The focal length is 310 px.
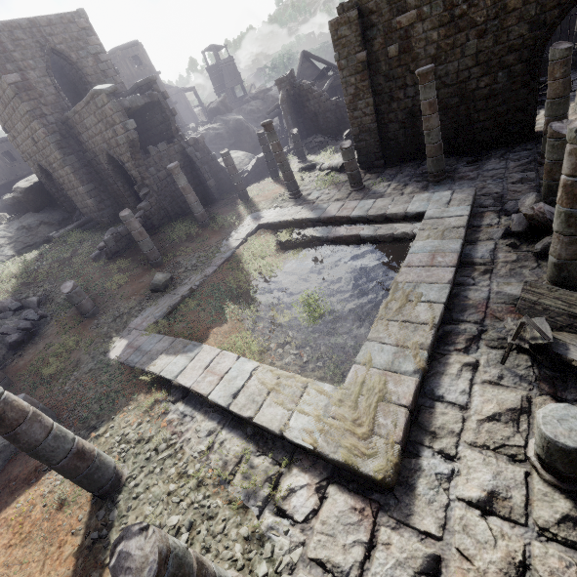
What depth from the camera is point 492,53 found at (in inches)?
454

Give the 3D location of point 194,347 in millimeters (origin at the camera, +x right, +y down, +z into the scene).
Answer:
(-2585, 1599, 8569)

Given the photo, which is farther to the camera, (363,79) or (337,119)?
(337,119)

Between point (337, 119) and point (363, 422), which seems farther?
point (337, 119)

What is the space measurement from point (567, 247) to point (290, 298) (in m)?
6.61

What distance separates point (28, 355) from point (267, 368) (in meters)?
9.64

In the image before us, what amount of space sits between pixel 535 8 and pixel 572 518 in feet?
47.6

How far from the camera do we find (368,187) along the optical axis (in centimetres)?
1430

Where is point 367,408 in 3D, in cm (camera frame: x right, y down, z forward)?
(136, 206, 549)

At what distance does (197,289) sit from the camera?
12014 mm

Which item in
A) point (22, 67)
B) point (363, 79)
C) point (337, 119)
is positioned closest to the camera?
point (363, 79)

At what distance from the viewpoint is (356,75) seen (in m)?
13.7

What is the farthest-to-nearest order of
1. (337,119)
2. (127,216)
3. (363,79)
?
(337,119), (363,79), (127,216)

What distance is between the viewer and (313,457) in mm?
5431

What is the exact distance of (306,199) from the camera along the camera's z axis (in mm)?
15851

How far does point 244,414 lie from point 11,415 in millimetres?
3746

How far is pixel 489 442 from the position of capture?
15.8 feet

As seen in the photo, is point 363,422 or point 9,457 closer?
point 363,422

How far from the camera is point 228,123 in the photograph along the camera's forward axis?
29267mm

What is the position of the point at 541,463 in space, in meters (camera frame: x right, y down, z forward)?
(3.33, 2.30, 4.27)

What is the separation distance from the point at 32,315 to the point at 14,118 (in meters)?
13.0

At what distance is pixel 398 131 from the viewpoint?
1472 cm

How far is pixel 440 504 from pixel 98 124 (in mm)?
19309
